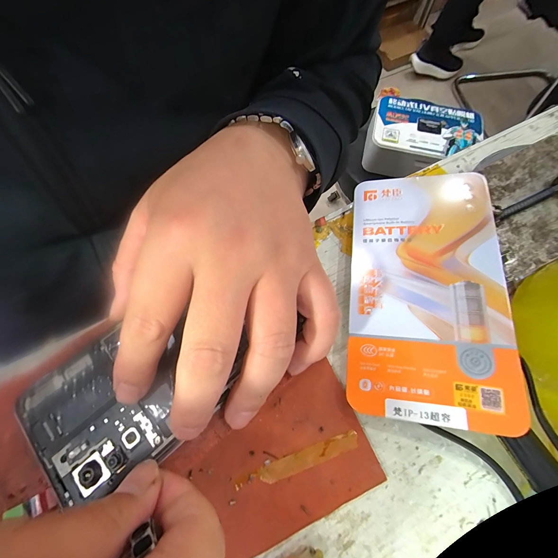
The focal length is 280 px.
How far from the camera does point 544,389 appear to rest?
158 millimetres

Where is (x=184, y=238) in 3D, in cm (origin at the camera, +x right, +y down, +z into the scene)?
(-4.0, -1.7, 11.6)

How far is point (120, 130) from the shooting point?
15.7 cm

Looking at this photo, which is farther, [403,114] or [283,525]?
[403,114]

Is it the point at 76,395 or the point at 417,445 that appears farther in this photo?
the point at 417,445

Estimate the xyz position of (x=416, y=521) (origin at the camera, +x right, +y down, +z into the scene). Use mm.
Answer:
(78, 137, 155)

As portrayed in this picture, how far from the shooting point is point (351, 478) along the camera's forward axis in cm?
15.9

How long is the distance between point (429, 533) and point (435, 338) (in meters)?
0.107

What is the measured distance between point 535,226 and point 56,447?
13.02 inches

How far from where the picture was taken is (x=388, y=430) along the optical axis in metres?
0.172

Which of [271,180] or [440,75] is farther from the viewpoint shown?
[440,75]

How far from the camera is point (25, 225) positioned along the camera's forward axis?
14.9cm

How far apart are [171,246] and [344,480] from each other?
0.524 feet

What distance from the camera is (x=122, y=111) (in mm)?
155

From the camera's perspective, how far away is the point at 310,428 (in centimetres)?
16.8

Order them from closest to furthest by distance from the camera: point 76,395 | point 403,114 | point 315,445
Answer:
point 76,395
point 315,445
point 403,114

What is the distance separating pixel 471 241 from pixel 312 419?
15.4cm

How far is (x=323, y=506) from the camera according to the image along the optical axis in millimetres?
155

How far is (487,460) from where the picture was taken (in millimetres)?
158

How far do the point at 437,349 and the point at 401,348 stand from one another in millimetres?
20

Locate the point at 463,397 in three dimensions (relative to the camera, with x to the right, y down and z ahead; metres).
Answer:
(0.100, 0.064, 0.149)

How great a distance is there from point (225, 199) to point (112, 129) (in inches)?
3.40

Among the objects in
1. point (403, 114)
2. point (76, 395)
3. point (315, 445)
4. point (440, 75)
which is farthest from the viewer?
point (440, 75)
